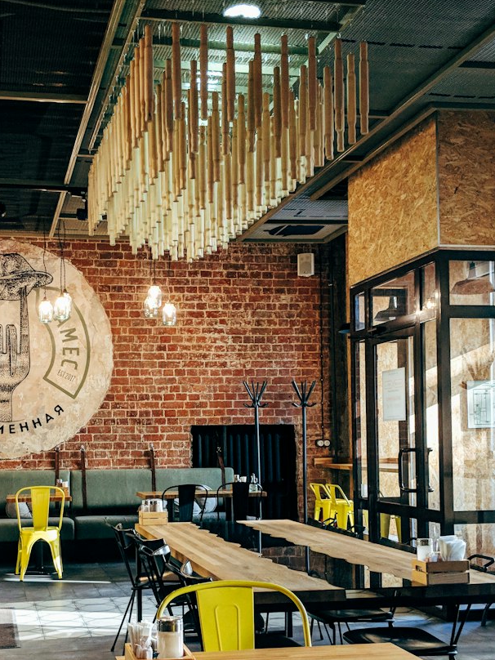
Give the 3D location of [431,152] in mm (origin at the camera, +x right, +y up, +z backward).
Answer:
(1456, 1399, -7495)

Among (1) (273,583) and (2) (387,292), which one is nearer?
(1) (273,583)

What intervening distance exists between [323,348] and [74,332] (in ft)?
10.9

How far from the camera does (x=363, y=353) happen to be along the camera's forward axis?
29.3 feet

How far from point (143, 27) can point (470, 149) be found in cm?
316

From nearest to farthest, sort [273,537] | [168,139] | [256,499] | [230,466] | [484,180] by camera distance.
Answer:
[168,139] < [273,537] < [484,180] < [256,499] < [230,466]

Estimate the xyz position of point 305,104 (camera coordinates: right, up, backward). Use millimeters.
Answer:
(289, 1126, -4730)

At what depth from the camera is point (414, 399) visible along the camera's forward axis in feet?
25.1

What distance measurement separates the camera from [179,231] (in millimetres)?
6080

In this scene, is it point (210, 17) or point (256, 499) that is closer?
point (210, 17)

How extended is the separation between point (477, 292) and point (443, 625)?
2611mm

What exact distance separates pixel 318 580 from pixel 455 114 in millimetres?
4768

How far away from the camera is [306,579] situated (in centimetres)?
387

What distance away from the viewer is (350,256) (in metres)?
9.12

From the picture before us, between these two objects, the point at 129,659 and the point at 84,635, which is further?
the point at 84,635

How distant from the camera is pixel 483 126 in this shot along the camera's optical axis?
7581 mm

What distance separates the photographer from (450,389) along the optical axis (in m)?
7.26

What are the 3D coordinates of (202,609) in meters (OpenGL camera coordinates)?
(-0.16, -1.00, -3.18)

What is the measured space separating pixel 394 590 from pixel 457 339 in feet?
12.9

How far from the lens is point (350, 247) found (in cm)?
906

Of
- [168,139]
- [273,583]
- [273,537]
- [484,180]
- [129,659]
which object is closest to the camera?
[129,659]

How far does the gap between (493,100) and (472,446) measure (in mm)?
2711

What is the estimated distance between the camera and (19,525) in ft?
31.8
